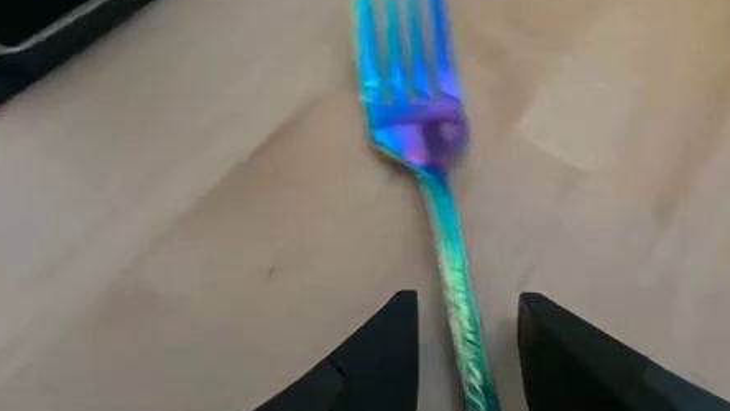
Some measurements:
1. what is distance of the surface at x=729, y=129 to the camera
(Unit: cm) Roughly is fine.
13 cm
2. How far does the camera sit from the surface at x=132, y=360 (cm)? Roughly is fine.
10 cm
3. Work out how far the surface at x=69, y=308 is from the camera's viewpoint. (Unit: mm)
107 mm
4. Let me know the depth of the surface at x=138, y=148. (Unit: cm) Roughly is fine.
12 cm
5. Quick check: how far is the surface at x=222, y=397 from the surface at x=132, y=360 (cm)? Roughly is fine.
2 cm
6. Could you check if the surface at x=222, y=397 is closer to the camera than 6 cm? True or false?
False
